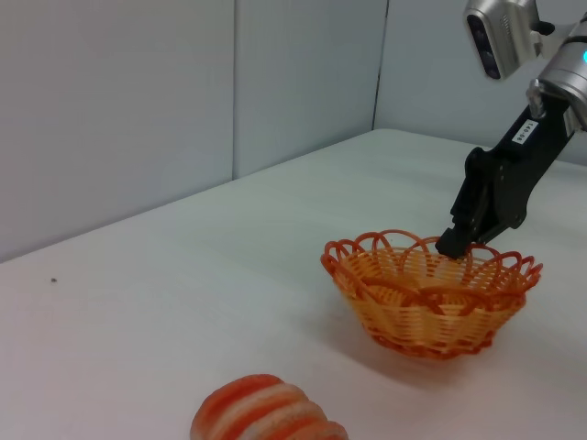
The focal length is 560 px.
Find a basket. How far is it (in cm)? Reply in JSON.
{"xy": [426, 304], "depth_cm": 33.0}
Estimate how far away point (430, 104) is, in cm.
92.3
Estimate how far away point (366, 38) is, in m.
0.88
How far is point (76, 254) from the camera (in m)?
0.48
